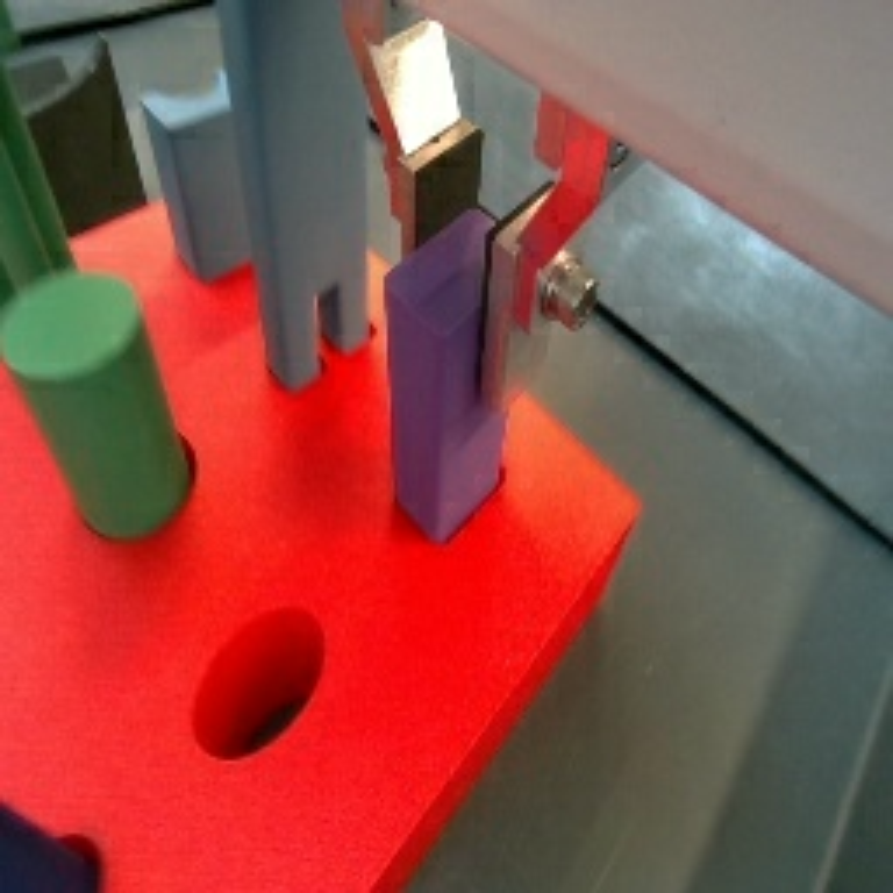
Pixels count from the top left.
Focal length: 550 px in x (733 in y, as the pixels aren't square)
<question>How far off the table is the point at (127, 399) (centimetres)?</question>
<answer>8.7 centimetres.</answer>
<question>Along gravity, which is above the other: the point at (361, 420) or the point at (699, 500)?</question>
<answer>The point at (361, 420).</answer>
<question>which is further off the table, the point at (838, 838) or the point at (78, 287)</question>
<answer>The point at (78, 287).</answer>
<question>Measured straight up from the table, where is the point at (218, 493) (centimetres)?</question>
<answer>4.8 centimetres.</answer>
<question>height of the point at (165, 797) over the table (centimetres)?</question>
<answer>4.9 centimetres.</answer>
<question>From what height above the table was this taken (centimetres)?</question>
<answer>19.2 centimetres.</answer>
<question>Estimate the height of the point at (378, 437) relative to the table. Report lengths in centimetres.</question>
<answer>4.8 centimetres.</answer>
